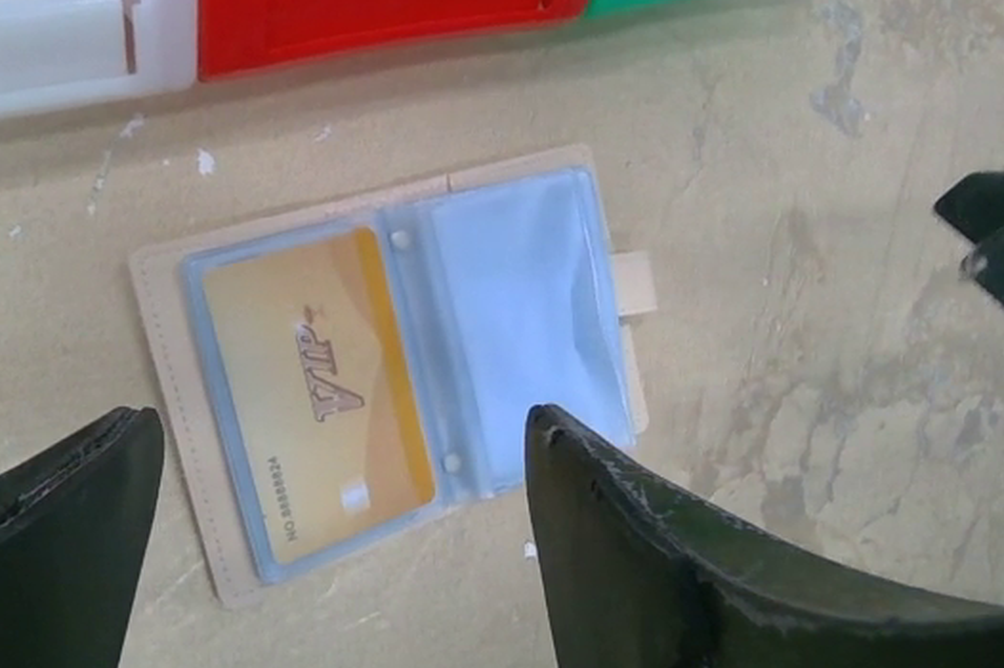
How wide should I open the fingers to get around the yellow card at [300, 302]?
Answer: 2.1 inches
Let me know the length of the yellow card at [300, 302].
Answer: 3.4 inches
